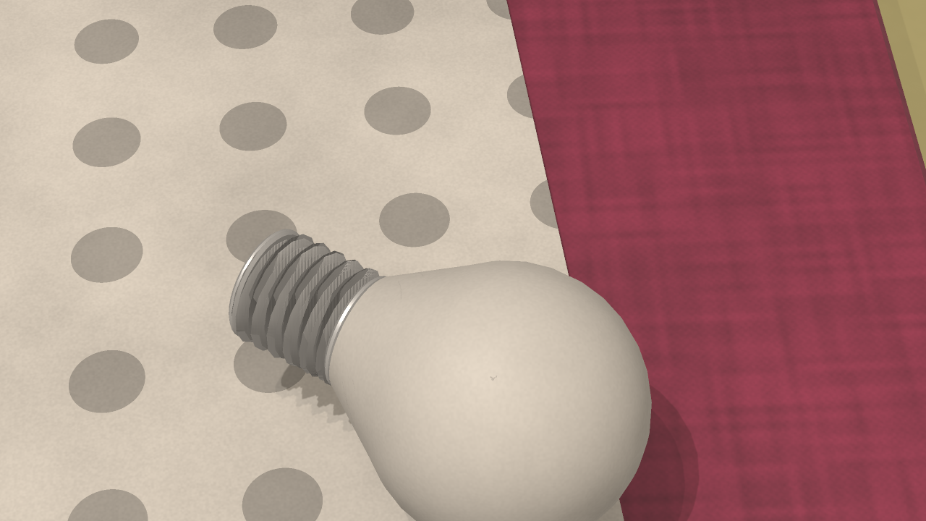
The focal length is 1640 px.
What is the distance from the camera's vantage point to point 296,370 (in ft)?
1.199

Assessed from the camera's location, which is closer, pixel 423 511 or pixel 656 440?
pixel 423 511

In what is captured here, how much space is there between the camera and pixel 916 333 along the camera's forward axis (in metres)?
0.372

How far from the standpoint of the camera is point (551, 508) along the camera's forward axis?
0.303 m

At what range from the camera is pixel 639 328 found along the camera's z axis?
37.4 centimetres

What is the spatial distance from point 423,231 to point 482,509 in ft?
0.339

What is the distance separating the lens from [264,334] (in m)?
0.338

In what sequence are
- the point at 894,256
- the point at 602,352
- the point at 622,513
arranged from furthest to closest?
the point at 894,256 → the point at 622,513 → the point at 602,352

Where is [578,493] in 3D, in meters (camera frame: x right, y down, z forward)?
(0.021, 0.043, 0.304)

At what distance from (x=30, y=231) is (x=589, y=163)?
0.136 meters

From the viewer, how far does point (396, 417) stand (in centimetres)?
30.5

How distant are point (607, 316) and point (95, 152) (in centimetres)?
15.6

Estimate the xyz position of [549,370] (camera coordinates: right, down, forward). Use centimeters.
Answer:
(1.6, 2.0, 29.8)

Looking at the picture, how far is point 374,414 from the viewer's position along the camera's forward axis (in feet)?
1.021

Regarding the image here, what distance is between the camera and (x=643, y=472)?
350 mm

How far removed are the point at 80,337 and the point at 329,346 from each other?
7.6cm

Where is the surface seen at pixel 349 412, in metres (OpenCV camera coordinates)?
(-0.022, 0.030, 0.323)

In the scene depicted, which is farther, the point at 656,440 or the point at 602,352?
the point at 656,440

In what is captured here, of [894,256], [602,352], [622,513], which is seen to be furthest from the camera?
[894,256]

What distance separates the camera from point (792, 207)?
0.396m

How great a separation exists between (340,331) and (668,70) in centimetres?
14.3

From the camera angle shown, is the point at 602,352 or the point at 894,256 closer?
the point at 602,352
